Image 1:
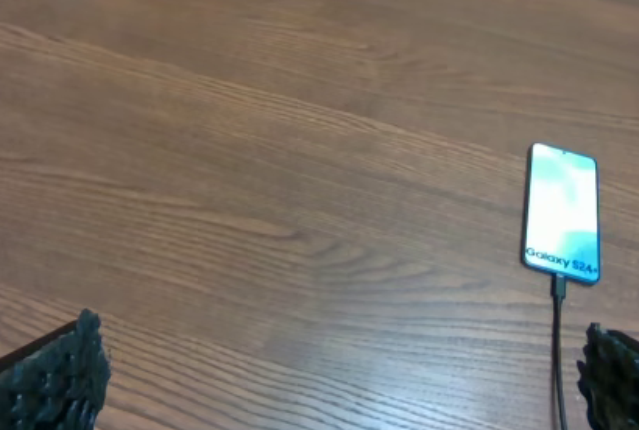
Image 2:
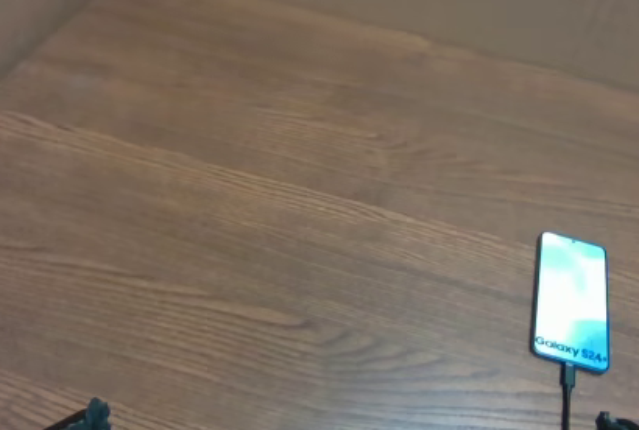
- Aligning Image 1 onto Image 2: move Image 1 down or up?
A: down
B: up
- A
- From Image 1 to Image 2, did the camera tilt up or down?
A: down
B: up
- B
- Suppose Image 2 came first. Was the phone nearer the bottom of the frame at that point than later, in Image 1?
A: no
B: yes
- B
